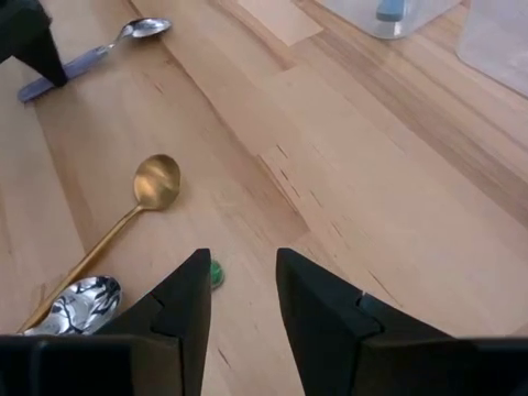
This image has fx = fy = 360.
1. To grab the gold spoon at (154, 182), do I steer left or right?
left
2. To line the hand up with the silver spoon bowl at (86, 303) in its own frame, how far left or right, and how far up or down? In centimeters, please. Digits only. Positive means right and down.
-8.7, 7.4
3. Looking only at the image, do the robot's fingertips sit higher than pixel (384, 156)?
no
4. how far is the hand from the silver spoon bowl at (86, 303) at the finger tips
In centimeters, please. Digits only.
13.9
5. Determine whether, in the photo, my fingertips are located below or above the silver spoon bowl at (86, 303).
above
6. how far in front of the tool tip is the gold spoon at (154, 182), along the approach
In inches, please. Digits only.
5.6
